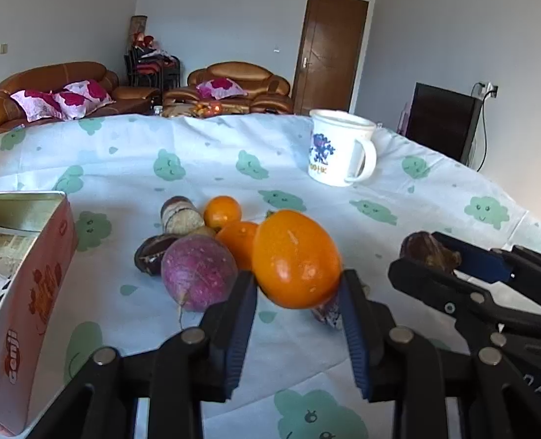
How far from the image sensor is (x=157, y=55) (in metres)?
3.362

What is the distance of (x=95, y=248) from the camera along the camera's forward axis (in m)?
0.235

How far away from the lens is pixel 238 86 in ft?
10.971

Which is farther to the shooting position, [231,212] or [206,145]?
[206,145]

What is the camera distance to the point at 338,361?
17.2 cm

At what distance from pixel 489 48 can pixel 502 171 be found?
77.1 cm

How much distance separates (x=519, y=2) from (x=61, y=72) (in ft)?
12.112

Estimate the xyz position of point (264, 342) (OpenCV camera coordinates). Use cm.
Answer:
(-0.5, 7.9, 18.2)

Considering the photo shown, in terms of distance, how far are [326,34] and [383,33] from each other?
94.2 centimetres

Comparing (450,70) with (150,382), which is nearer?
(150,382)

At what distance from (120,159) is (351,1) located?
14.541 ft

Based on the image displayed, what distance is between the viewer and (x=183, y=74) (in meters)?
3.887

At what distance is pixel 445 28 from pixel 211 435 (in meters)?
2.562

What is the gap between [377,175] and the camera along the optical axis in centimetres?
45.8

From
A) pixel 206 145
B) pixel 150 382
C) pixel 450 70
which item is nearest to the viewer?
pixel 150 382

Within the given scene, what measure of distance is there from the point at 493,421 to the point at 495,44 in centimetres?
193.0

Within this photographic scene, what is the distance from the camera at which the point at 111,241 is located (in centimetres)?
24.8

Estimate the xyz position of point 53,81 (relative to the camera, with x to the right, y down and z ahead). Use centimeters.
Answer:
(-209.7, -124.5, 208.0)

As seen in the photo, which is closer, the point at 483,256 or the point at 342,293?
the point at 342,293

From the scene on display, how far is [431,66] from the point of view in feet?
6.381

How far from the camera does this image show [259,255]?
0.373ft

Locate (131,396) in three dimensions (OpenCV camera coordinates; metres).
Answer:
(-0.040, 0.050, 0.068)

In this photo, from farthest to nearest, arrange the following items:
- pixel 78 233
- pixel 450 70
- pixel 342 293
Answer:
pixel 450 70 → pixel 78 233 → pixel 342 293
